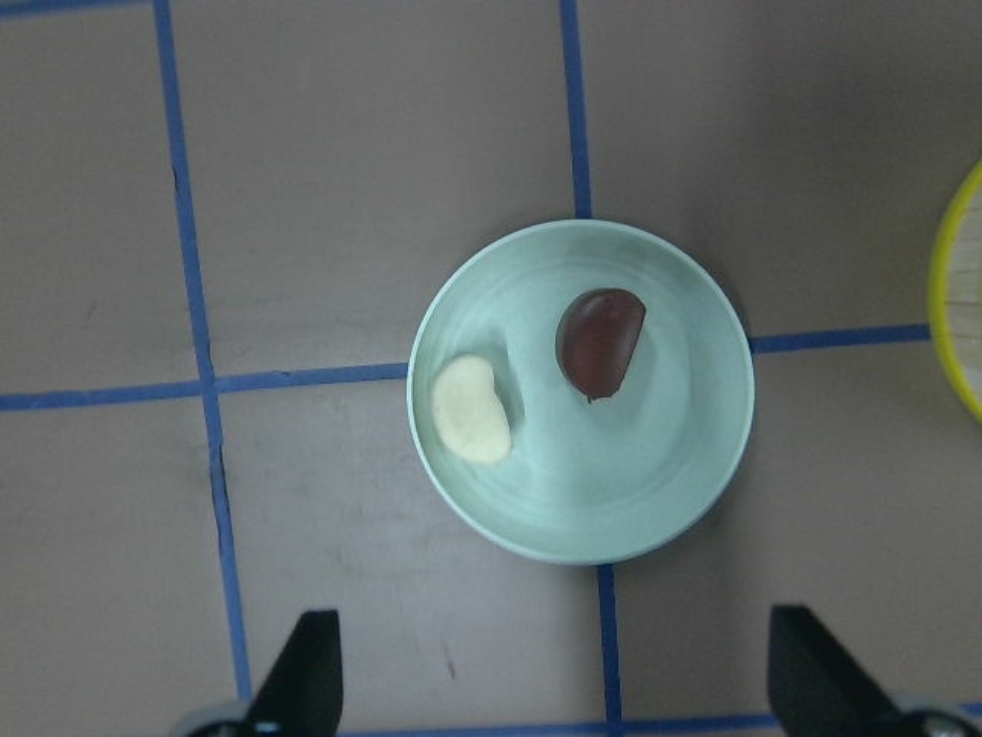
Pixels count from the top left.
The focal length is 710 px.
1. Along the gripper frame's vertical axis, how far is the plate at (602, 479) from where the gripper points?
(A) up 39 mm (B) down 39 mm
B
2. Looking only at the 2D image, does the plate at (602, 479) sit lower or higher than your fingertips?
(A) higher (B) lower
A
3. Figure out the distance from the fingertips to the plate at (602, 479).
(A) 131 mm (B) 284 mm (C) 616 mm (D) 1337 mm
B
